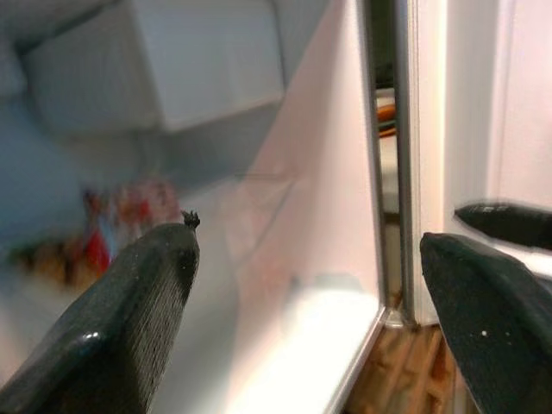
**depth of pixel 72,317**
The distance between the lens and pixel 72,317 is 6.1 centimetres.

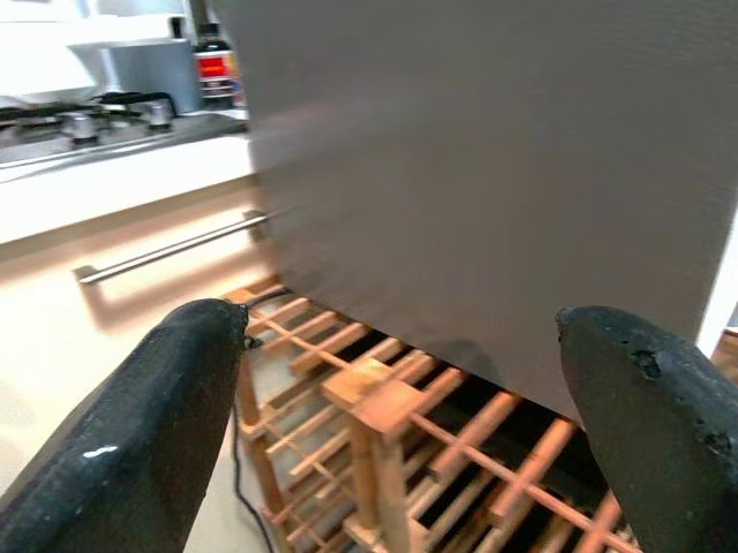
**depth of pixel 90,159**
The distance between the lens and pixel 90,159 is 44.7 centimetres.

